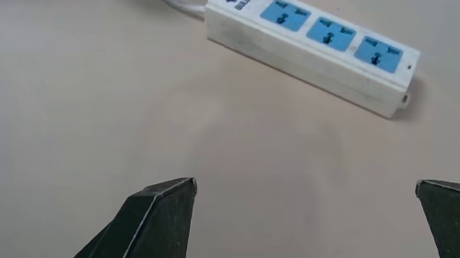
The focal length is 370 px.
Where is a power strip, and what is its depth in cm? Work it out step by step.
Location: (351, 62)
Edges: (209, 0), (408, 87)
Apparent size = sqrt((408 - 209)^2 + (87 - 0)^2) = 217 px
Physical size ≈ 17.6 cm
Distance from the camera = focal length * physical size / apparent size = 370 * 17.6 / 217 = 30.0 cm
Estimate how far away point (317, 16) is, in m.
0.312
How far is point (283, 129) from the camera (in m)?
0.281
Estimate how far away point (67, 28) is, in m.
0.296
